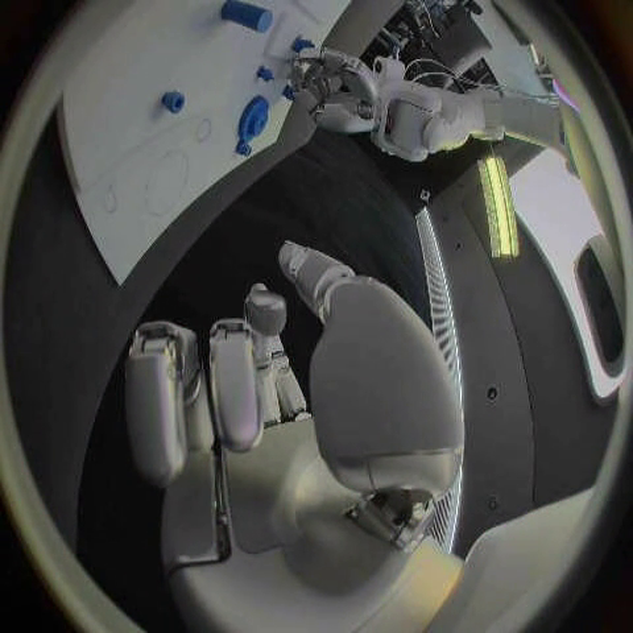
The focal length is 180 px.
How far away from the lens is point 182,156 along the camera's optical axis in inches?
5.21

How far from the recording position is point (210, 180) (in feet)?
0.711

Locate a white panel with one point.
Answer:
(576,293)

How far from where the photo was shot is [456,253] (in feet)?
5.431

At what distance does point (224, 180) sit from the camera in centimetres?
27.1

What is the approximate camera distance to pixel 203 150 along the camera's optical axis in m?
0.160

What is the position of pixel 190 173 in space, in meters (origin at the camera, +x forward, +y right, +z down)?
(0.165, -0.149, -0.143)

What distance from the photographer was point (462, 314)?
1404 millimetres

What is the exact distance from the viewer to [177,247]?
0.792 ft

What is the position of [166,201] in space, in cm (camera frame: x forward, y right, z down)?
(15.2, -16.7, -10.9)

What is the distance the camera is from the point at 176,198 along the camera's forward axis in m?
0.166
